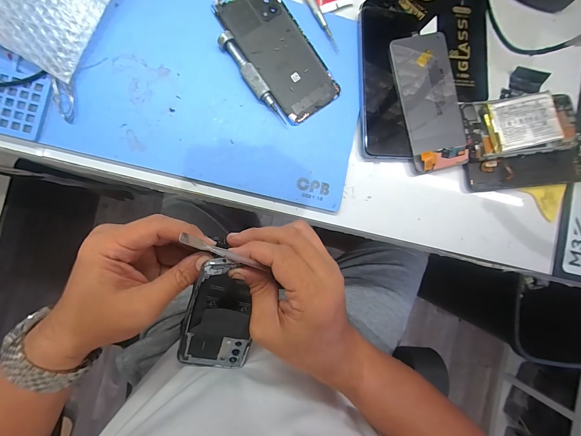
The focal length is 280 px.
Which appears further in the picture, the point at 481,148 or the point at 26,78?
the point at 481,148

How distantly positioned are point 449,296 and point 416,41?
2.632 ft

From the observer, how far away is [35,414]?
225 mm

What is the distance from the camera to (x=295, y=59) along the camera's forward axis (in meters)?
0.313

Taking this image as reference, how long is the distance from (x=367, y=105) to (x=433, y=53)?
0.338ft

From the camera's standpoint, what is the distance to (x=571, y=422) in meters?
0.969

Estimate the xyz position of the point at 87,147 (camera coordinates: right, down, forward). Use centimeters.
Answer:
(-20.4, -7.0, 28.1)

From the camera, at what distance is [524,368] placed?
1150 mm

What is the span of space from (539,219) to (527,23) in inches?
10.76

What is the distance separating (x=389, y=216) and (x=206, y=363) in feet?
0.871

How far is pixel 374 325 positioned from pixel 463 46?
43.2cm

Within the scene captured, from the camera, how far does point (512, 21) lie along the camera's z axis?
1.293 feet

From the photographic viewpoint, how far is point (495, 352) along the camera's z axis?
116.8 centimetres

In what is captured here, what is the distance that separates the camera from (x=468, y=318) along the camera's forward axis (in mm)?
836

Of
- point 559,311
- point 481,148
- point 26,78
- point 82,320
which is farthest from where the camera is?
point 559,311

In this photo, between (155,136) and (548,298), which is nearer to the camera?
(155,136)

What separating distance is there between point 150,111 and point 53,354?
0.231m

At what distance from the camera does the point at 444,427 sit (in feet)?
0.920

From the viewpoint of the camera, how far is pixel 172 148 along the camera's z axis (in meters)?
0.292

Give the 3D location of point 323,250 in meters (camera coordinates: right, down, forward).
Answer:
(0.028, 0.027, 0.236)

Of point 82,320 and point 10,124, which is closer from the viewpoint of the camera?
point 82,320

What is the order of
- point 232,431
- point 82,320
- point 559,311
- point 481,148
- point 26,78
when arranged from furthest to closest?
point 559,311
point 481,148
point 26,78
point 232,431
point 82,320

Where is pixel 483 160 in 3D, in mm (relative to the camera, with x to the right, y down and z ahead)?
(234, -70, 341)
